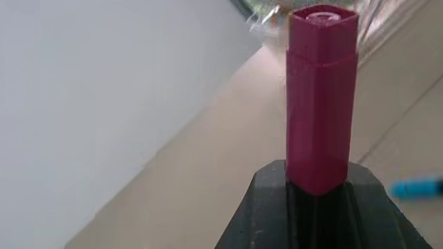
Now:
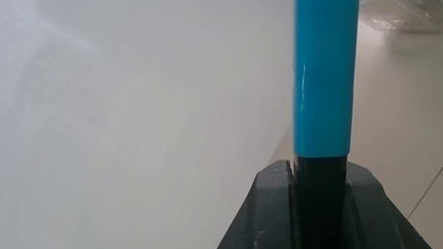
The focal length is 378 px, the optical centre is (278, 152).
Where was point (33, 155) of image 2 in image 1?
out of view
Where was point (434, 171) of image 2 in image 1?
hidden
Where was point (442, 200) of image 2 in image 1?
hidden
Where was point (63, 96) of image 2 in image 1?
out of view
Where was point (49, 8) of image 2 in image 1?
out of view
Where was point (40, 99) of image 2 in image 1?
out of view
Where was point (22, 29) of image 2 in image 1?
out of view
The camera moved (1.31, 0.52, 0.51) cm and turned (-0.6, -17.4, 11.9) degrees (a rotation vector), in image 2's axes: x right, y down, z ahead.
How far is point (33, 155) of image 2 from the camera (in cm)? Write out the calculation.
In image 1: out of view, so can't triangulate
Estimated depth ≈ 67.2 cm
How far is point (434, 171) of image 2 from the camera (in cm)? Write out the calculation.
In image 1: hidden, so can't triangulate
Estimated depth ≈ 27.9 cm
